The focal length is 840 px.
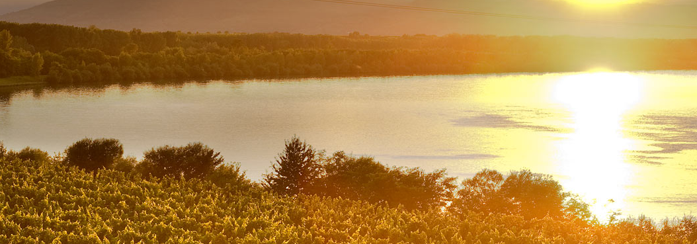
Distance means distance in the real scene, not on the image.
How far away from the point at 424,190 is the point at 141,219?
2206 cm

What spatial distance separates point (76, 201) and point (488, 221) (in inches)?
899

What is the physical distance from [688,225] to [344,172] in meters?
23.2

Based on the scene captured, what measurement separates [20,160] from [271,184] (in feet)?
60.1

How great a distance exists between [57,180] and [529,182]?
100 feet

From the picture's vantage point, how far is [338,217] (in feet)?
144

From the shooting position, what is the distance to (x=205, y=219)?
4223cm

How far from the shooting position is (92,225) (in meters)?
39.6

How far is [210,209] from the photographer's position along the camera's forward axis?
1727 inches

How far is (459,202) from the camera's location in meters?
56.8

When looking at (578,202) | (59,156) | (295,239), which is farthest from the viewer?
(59,156)

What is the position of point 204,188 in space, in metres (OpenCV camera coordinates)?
(-9.18, 4.22, 53.22)

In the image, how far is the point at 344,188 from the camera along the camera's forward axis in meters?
58.9

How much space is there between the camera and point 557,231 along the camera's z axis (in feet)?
142

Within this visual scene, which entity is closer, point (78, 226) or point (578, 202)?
point (78, 226)

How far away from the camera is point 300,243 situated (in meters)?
38.1

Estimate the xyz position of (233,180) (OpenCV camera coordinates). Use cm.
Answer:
(-817, 414, 5935)

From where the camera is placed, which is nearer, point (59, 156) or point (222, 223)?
point (222, 223)

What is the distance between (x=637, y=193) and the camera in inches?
2714

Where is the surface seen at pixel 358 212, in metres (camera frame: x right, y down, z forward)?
(0.57, 4.97, 45.73)

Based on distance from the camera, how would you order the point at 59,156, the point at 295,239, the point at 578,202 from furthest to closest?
the point at 59,156 → the point at 578,202 → the point at 295,239

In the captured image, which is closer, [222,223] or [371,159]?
[222,223]

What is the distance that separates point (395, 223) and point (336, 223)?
378cm
